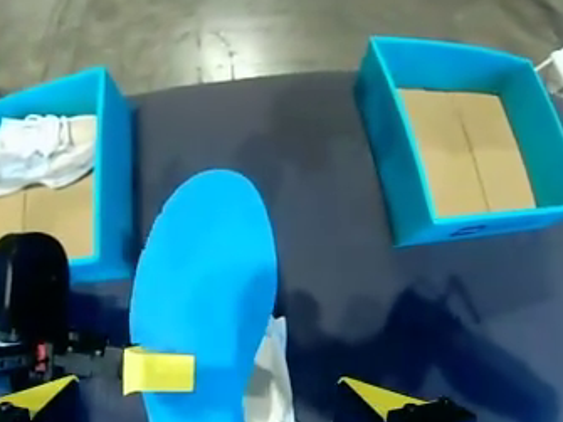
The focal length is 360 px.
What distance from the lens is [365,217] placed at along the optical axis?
1.826 ft

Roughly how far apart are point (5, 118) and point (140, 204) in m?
0.281

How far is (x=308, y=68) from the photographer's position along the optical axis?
62.72 inches

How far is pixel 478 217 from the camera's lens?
42.2cm

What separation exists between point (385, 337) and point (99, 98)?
1.794ft

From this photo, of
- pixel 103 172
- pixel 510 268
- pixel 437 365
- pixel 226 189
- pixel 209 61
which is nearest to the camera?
pixel 226 189

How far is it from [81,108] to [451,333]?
2.340 ft

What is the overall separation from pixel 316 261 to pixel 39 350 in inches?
16.36

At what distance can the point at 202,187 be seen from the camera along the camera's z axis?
234 millimetres

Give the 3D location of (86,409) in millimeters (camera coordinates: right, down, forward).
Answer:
(-296, 309, 427)

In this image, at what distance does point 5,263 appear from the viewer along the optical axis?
171 mm

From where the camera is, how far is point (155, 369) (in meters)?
0.169

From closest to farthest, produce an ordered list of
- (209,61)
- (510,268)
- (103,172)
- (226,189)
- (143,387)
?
(143,387), (226,189), (103,172), (510,268), (209,61)

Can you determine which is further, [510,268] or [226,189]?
[510,268]

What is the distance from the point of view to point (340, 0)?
5.827ft

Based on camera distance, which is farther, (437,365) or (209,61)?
(209,61)

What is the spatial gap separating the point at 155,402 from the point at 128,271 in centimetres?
32.7

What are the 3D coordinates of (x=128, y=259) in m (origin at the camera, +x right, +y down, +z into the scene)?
(-0.218, 0.068, 0.471)

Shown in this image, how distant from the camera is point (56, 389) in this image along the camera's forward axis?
7.6 cm

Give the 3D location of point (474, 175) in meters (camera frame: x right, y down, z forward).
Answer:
(0.367, -0.075, 0.596)

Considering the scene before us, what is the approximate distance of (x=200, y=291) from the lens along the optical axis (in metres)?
0.202

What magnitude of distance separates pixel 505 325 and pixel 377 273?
0.922ft

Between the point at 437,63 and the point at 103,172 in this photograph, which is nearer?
the point at 103,172
